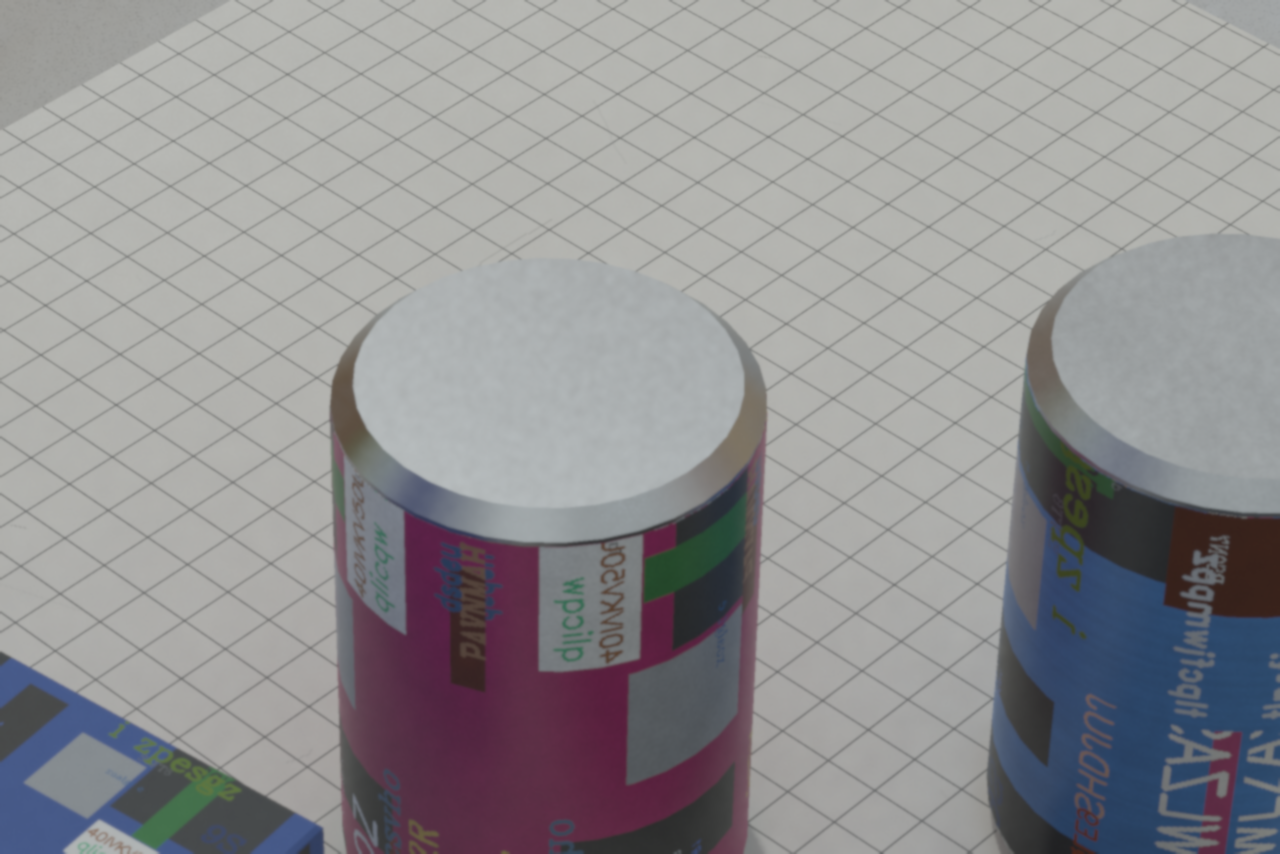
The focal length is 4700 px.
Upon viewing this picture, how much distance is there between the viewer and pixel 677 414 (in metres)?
0.786

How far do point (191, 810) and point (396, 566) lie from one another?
0.221 ft

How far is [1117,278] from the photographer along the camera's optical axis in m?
0.816

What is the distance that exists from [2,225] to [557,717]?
0.846ft

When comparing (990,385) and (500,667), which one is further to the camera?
(990,385)

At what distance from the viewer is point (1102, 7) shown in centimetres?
106.9

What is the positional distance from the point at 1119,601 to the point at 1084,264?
0.210 m

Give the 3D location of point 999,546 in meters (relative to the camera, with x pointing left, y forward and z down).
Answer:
(-0.071, 0.928, 0.024)

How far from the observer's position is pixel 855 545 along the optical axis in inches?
36.50

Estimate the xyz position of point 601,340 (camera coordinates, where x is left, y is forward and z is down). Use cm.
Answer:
(0.7, 80.0, -1.5)

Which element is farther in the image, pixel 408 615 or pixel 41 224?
pixel 41 224

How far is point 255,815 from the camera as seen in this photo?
0.734m

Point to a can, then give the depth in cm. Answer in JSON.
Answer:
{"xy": [547, 567], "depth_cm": 77.0}

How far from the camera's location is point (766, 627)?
2.980 feet

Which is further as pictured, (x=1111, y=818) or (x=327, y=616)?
(x=327, y=616)

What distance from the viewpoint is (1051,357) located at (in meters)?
0.800

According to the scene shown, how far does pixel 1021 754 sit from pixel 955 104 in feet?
0.780

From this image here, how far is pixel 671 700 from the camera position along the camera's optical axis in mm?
799
